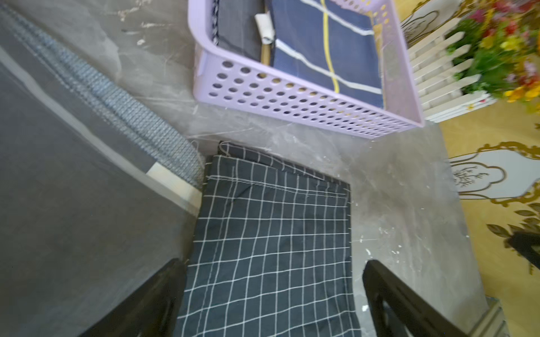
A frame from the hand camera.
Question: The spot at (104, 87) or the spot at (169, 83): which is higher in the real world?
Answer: spot at (104, 87)

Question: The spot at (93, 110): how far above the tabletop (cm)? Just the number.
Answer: 3

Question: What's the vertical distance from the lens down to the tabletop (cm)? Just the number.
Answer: 19

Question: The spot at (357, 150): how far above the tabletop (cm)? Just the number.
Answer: 0

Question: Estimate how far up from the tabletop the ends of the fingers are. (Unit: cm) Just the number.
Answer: 10

